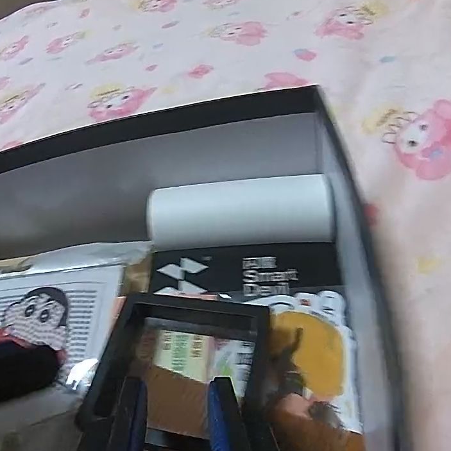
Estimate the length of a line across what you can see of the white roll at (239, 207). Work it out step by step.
True size ≈ 3.5 cm
Opposite edges: (238, 180), (241, 244)
Size in the image = sqrt((241 - 238)^2 + (244 - 180)^2) = 64 px
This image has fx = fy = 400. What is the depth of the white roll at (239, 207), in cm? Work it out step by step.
Depth = focal length * true size / size in the image = 400 * 3.5 / 64 = 21.9 cm
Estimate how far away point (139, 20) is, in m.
0.607
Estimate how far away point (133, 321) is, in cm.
18.7
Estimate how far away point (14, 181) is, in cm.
23.9
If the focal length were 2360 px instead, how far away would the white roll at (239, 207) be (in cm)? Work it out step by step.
Depth = focal length * true size / size in the image = 2360 * 3.5 / 64 = 129.1 cm
